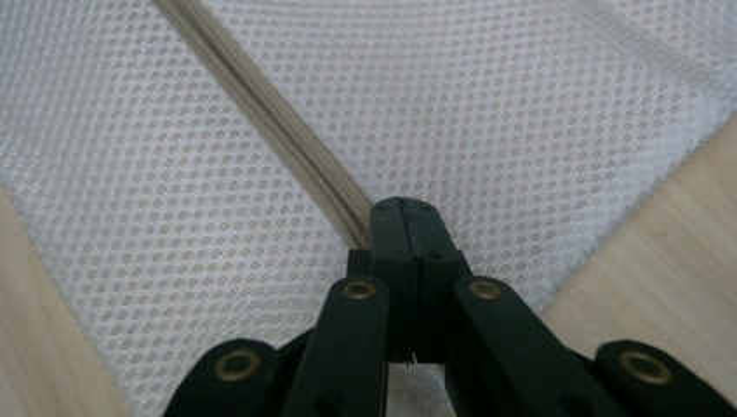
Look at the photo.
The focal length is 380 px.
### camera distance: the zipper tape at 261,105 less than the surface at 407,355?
No

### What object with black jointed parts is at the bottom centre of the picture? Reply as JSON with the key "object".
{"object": "gripper"}

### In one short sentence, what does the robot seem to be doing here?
The robot seems to be working the zipper on a white mesh bag.

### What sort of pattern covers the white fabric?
Small holes, like a honeycomb

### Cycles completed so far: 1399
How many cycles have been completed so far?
1399 cycles

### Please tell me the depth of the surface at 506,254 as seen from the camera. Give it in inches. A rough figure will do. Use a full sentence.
From the viewpoint of this photo, the surface at 506,254 is 4 inches away.

